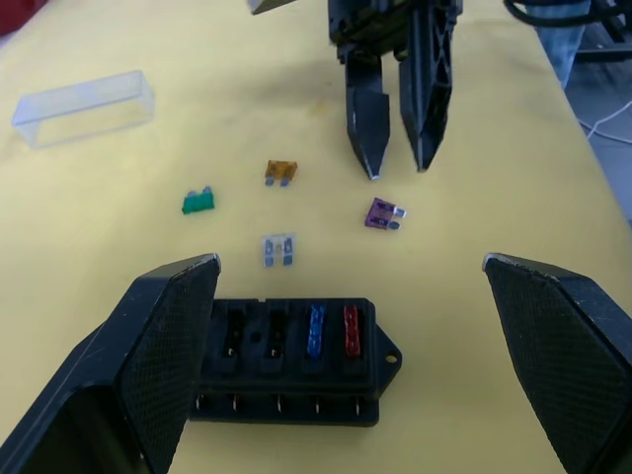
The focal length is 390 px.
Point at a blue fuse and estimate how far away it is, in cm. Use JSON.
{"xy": [316, 325], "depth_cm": 14.6}
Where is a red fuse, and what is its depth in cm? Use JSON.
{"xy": [350, 325], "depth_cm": 14.3}
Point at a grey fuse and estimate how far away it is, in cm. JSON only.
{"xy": [279, 249], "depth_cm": 21.1}
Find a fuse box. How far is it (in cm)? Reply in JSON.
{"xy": [287, 359], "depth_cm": 14.4}
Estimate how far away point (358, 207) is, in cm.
22.2
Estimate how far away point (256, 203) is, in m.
0.235
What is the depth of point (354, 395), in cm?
14.0
